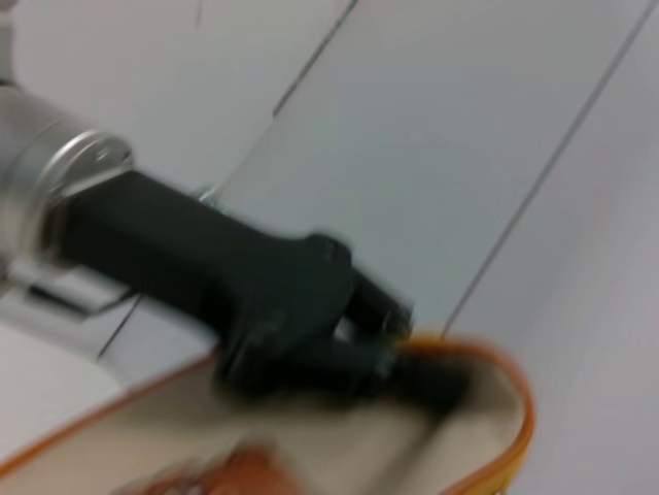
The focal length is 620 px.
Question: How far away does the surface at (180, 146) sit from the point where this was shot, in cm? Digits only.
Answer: 81.2

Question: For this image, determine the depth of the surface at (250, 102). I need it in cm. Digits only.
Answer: 85.0

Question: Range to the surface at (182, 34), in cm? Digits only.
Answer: 76.0

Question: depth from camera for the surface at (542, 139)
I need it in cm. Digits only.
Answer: 60.8

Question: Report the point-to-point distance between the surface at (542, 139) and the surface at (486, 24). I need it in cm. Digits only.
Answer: 17.3

